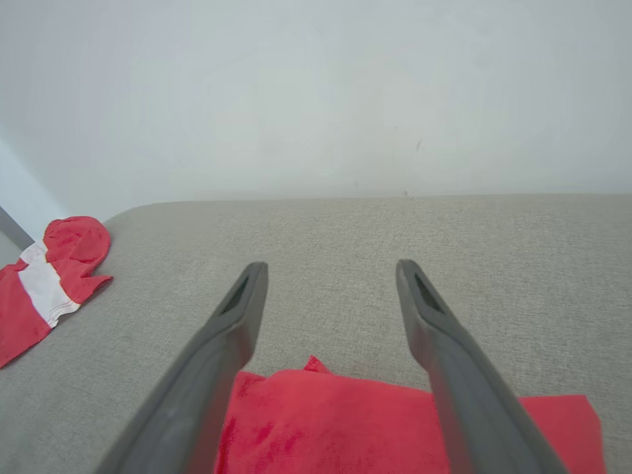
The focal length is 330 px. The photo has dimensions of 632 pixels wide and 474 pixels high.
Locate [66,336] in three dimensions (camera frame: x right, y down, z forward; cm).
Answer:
(-26.5, 10.6, 35.1)

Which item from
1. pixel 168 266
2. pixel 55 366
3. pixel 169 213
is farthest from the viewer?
pixel 169 213

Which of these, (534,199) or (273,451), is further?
(534,199)

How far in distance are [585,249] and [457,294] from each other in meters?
0.12

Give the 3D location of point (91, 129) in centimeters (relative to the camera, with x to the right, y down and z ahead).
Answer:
(-52.0, -24.9, 80.2)

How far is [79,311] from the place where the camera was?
38.0 cm

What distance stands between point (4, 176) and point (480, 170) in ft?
4.27

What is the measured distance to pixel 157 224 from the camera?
20.58 inches

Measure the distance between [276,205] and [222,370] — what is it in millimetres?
417

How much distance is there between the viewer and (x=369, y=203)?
0.42 meters

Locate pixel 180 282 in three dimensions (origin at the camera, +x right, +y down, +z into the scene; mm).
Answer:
(-150, 50, 367)

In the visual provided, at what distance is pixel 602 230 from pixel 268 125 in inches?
20.69

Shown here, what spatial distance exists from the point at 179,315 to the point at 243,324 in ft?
0.88

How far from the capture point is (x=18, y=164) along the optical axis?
1.02 meters

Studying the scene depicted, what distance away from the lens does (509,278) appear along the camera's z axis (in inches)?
9.78

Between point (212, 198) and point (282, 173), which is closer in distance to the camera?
point (282, 173)

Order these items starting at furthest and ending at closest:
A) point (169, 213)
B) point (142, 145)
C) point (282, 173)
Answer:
point (142, 145) → point (282, 173) → point (169, 213)

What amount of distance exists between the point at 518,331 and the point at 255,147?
0.57 metres

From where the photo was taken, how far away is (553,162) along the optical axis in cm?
46.4

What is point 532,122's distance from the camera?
445 mm

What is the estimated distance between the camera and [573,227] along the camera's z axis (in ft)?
0.92

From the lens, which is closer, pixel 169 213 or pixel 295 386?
pixel 295 386

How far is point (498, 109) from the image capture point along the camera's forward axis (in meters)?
0.45
